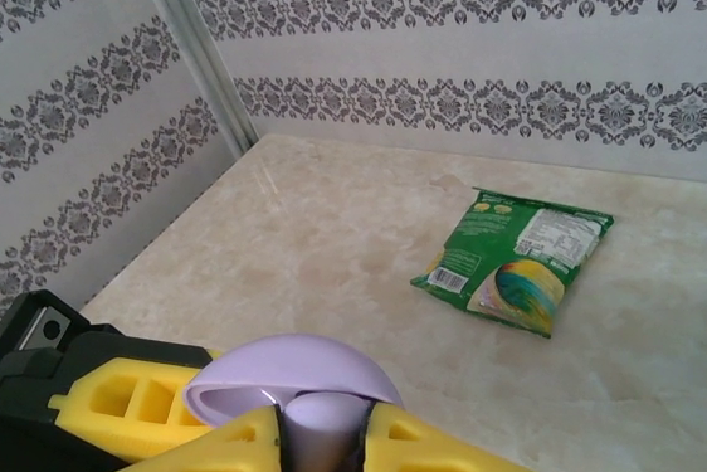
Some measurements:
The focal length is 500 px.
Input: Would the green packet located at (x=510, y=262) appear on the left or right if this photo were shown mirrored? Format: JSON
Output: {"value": "left"}
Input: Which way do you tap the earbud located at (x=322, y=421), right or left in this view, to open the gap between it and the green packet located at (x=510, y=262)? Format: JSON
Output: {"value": "left"}
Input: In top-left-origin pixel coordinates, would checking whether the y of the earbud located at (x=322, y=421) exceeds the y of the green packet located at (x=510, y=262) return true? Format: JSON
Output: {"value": "yes"}
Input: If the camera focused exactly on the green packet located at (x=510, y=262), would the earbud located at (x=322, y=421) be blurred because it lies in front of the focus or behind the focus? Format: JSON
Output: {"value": "in front of the focus"}
